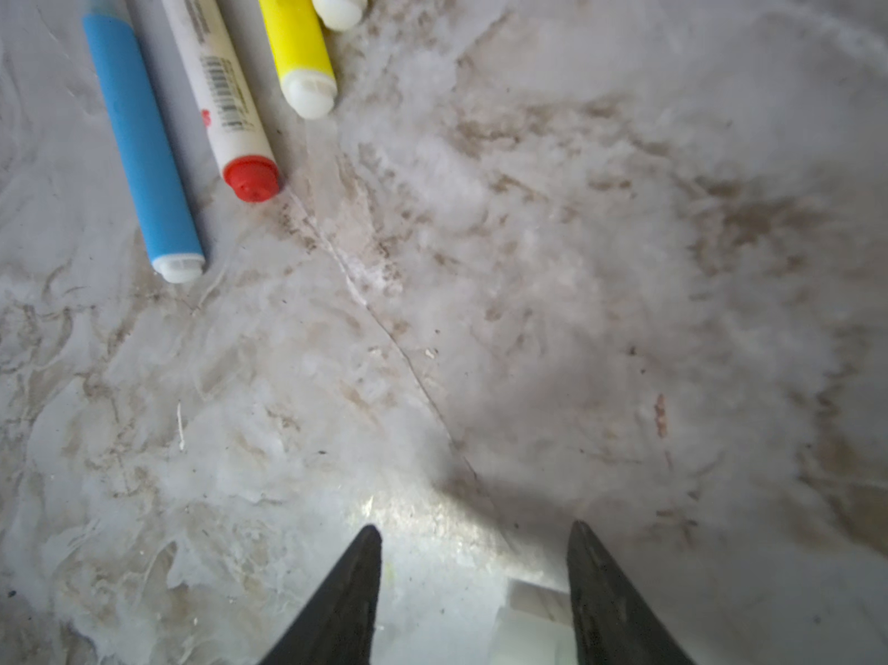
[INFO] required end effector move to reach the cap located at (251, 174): Left: 0.067 m, up: 0.076 m, forward: 0.062 m
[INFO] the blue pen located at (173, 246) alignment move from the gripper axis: Left: 0.104 m, up: 0.053 m
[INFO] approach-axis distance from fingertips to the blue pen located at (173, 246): 0.069 m
